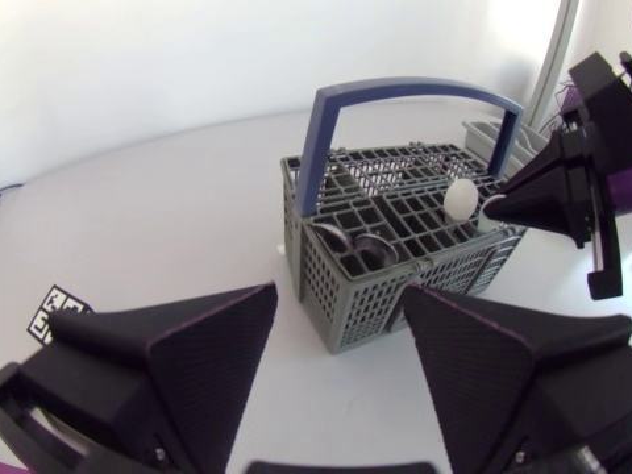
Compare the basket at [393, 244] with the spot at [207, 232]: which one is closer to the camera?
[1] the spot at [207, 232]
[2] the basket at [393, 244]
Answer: 2
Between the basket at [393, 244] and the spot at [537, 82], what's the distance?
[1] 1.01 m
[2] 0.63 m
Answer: 1
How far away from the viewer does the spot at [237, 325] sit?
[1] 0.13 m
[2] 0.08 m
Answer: 2
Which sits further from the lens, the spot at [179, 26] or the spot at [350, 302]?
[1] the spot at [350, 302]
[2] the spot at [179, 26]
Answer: 2
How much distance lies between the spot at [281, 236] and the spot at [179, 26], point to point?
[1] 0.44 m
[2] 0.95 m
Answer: 1
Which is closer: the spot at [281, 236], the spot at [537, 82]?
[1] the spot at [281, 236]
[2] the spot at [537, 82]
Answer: 1
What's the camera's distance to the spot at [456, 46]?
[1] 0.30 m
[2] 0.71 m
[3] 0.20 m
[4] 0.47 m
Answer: 2
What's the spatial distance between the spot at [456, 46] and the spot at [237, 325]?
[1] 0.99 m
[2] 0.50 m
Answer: 1
